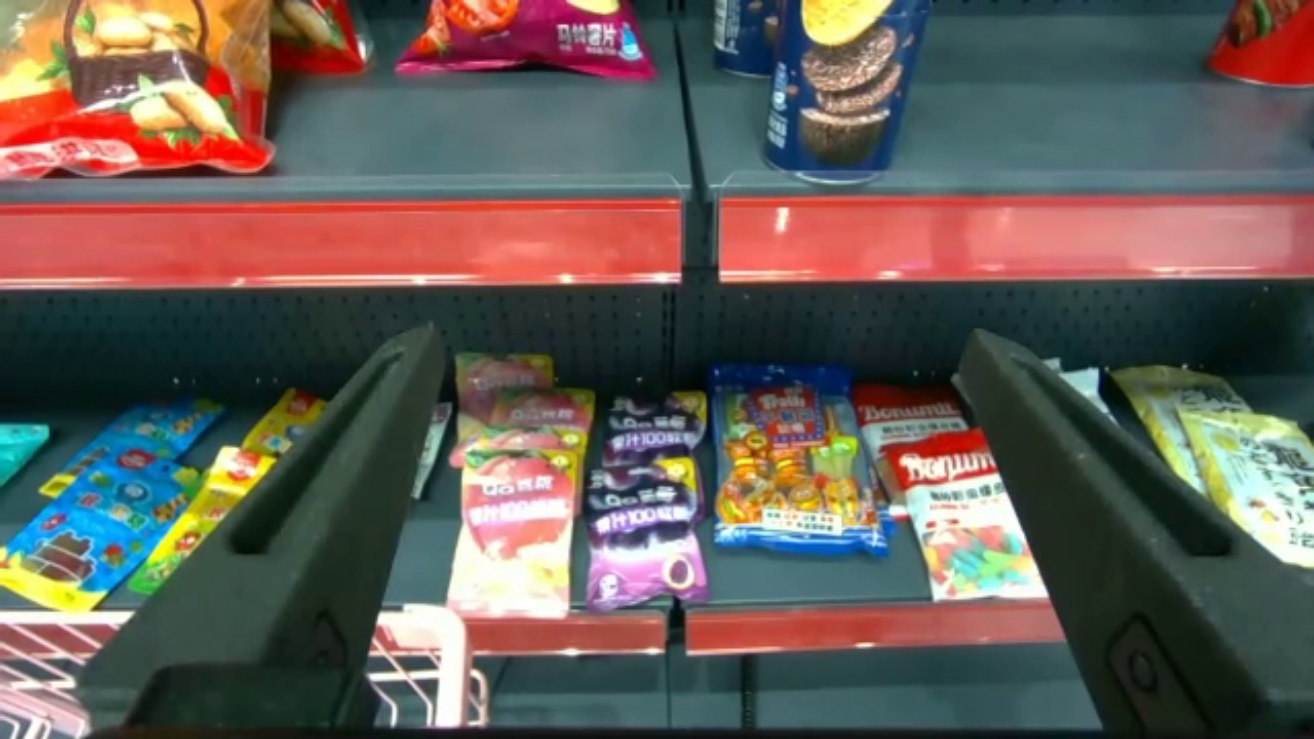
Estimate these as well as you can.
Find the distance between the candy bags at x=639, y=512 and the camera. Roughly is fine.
65cm.

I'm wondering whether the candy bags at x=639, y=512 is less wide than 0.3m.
Yes.

